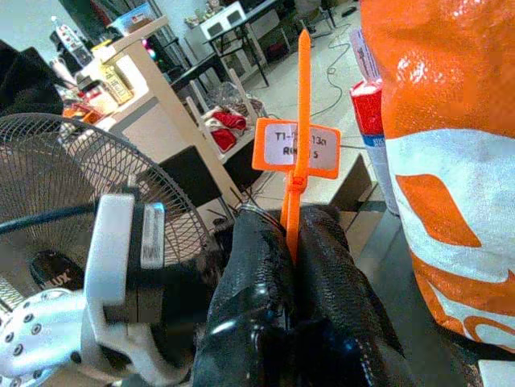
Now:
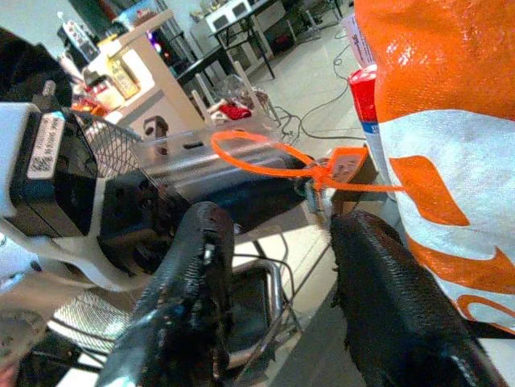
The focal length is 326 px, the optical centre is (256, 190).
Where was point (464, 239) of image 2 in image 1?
[475, 261]
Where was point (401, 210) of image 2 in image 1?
[406, 226]
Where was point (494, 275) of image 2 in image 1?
[506, 298]
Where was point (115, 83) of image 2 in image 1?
[108, 88]
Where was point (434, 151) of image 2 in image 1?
[446, 171]
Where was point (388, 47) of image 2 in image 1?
[399, 63]
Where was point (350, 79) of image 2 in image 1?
[352, 91]
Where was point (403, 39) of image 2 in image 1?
[416, 55]
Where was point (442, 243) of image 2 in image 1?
[449, 263]
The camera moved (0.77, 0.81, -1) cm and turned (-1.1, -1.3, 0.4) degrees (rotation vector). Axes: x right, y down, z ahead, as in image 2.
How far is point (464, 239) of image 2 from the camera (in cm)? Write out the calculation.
Same point in image 1: (475, 261)
Lens distortion: small
With the camera's turn undone = (475, 261) rotated by (1.1, 1.3, -0.4) degrees = (485, 254)
Parallax in x = 485 − 464 = 21 px
Pixels from centre = 485 − 256 = 229 px
Depth = (focal length × move right − pixels from centre × move ahead) / parallax = (326 × 0.77 − 229 × (-1)) / 21 = (251.02 − (-229)) / 21 = 480.02 / 21 = 22.9 cm
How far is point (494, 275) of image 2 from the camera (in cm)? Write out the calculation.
Same point in image 1: (506, 298)
Lens distortion: small
With the camera's turn undone = (506, 298) rotated by (1.1, 1.3, -0.4) degrees = (517, 291)
Parallax in x = 517 − 494 = 23 px
Pixels from centre = 517 − 256 = 261 px
Depth = (focal length × move right − pixels from centre × move ahead) / parallax = (326 × 0.77 − 261 × (-1)) / 23 = (251.02 − (-261)) / 23 = 512.02 / 23 = 22.3 cm
